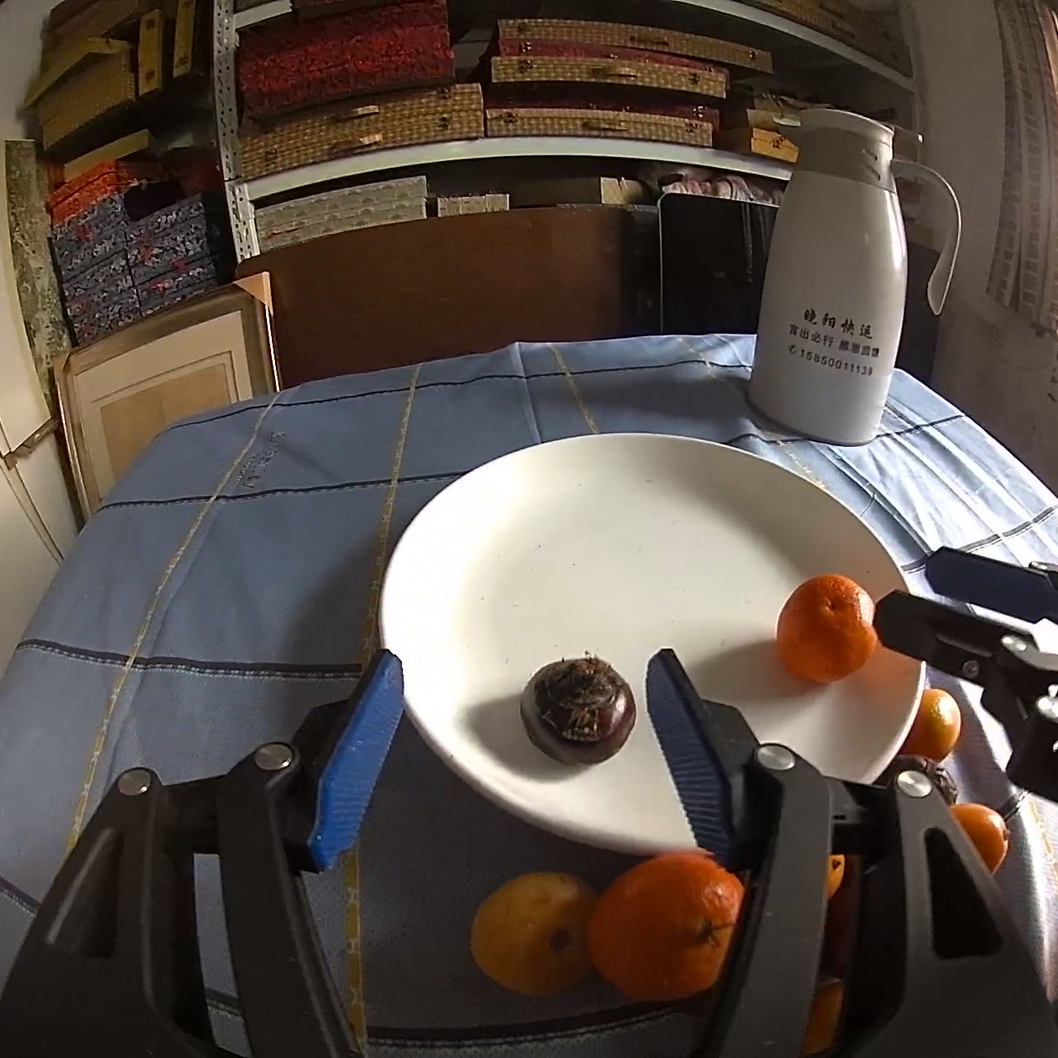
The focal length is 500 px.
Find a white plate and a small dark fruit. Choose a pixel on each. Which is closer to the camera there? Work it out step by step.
White plate: at (618, 548), depth ~ 27.2 cm
Small dark fruit: at (578, 706), depth ~ 16.6 cm
Compare the depths: 16.6 < 27.2
Closer to the camera: small dark fruit
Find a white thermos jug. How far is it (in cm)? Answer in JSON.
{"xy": [836, 266], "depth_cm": 29.9}
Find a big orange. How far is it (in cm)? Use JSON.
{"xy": [826, 637], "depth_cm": 17.3}
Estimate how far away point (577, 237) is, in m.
0.96
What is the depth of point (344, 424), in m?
0.43
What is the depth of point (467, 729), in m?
0.17
